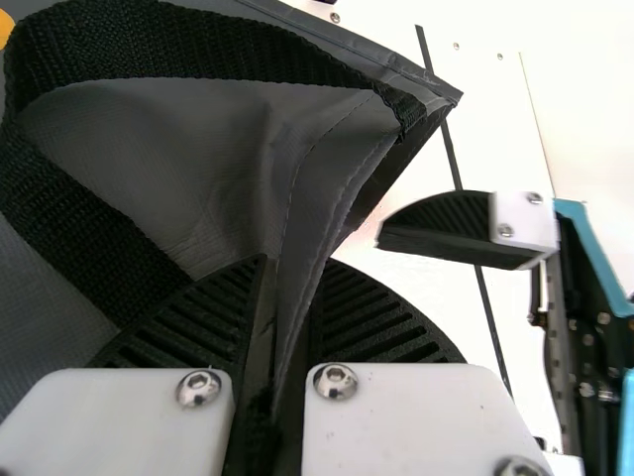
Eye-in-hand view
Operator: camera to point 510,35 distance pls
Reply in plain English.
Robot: Looks like 677 mm.
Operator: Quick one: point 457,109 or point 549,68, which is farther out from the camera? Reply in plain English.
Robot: Point 549,68 sits farther back.
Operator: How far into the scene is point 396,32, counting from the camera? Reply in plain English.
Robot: Its depth is about 541 mm.
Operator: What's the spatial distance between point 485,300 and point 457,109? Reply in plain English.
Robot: It comes to 294 mm.
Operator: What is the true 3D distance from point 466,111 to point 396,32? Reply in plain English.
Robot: About 169 mm apart.
